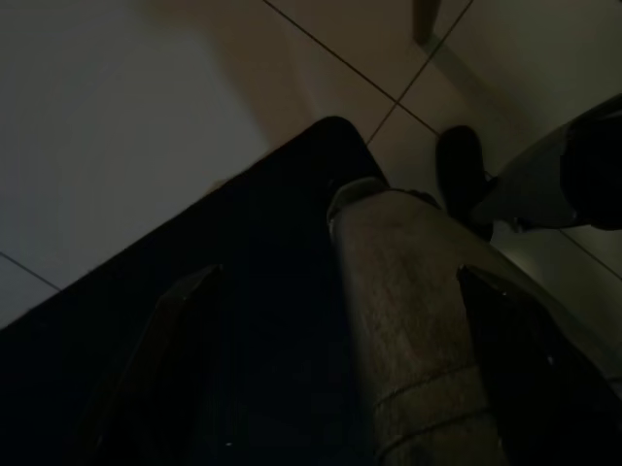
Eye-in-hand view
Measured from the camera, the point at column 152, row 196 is five hundred eighty-two millimetres away.
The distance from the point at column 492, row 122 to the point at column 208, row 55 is four hundred eleven millimetres.
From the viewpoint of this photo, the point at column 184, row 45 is five hundred thirty-six millimetres away.
